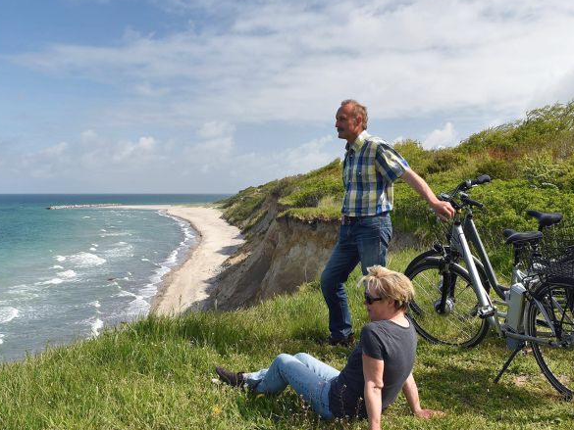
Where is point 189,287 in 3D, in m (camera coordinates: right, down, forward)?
(-5.96, 4.50, 29.33)

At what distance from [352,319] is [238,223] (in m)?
59.5

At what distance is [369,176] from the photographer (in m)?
5.07

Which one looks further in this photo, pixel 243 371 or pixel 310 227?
pixel 310 227

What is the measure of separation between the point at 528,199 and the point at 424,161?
440 inches

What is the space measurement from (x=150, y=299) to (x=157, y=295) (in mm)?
690

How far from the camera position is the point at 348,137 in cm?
513

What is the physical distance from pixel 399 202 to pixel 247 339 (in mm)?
8566

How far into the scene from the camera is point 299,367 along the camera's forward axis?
13.1 ft

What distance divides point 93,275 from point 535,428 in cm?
3494

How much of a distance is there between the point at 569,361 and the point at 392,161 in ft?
9.47

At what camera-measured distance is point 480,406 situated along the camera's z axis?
422 cm

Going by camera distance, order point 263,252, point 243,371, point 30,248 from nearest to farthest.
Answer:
point 243,371 < point 263,252 < point 30,248

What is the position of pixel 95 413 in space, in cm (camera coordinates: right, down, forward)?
(-150, 157, 375)

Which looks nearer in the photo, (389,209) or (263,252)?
(389,209)

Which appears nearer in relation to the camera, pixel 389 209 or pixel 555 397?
pixel 555 397

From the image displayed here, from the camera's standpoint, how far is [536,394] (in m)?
4.39

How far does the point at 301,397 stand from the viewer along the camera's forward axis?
3.91 meters

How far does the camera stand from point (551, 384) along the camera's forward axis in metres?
4.39

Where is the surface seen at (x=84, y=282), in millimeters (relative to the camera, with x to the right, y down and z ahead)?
(-13534, 4574, 32364)

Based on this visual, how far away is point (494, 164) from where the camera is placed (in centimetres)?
1498

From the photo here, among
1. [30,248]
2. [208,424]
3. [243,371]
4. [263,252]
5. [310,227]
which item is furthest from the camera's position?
[30,248]

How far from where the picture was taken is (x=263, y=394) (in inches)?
164
